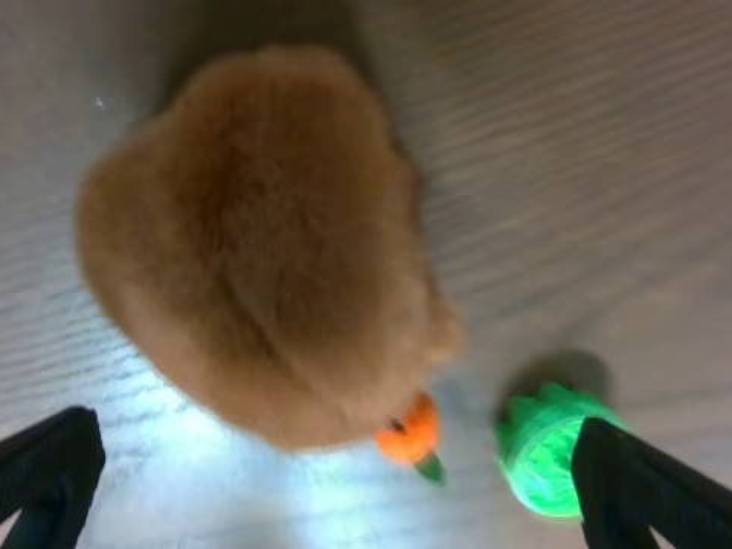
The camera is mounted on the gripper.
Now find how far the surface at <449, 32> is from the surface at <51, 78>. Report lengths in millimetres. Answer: Roughly 124 mm
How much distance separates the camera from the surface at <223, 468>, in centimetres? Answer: Roughly 20.4 cm
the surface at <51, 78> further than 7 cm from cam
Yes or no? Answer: Yes
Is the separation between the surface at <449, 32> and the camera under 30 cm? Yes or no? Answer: Yes
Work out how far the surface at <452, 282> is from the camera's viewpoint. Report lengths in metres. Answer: Roughly 0.192 m
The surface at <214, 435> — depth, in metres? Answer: Roughly 0.197 m
